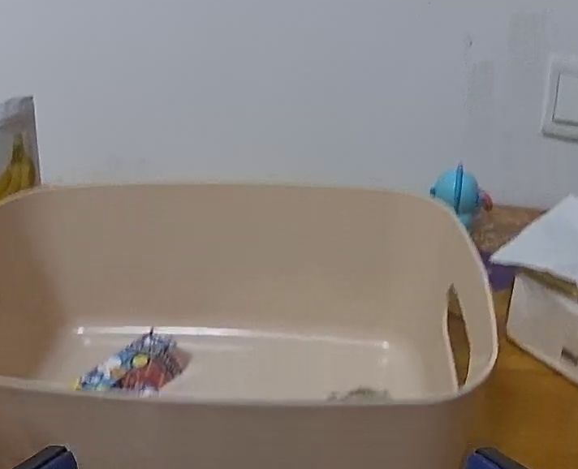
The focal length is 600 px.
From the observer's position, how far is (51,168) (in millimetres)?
719

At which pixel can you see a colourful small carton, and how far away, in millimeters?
(135,372), 363 millimeters

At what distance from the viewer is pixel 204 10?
61.4 centimetres

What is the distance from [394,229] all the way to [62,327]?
253 mm

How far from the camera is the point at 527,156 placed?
633 mm

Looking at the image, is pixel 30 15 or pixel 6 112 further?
pixel 30 15

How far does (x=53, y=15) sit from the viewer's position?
24.89 inches

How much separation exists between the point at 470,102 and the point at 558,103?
0.10 meters

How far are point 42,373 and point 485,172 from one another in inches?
19.54

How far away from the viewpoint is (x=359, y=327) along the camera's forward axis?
1.368 feet

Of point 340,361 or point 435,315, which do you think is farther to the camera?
point 340,361

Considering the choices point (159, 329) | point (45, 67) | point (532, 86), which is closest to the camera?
point (159, 329)

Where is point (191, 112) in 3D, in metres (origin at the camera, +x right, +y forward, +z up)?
(-0.109, 0.667, 0.138)

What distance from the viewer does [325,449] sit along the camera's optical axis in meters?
0.22

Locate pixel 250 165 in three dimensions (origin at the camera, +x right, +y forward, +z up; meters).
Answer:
(-0.043, 0.685, 0.078)

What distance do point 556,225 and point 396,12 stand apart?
276 millimetres

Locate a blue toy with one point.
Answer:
(460, 197)

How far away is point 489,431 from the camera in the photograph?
34.8 centimetres

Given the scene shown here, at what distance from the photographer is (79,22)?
2.076ft
